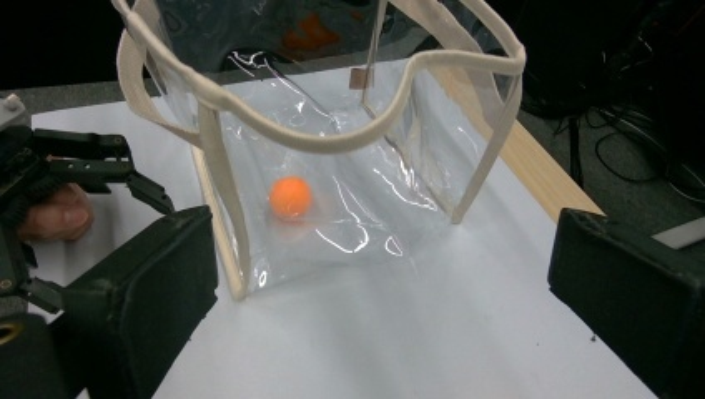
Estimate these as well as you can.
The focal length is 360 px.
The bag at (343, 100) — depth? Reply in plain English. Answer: Close to 46.9 centimeters.
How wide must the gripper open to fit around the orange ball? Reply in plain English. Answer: 3.9 centimeters, roughly.
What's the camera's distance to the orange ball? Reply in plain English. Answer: It's about 33.8 centimeters away.
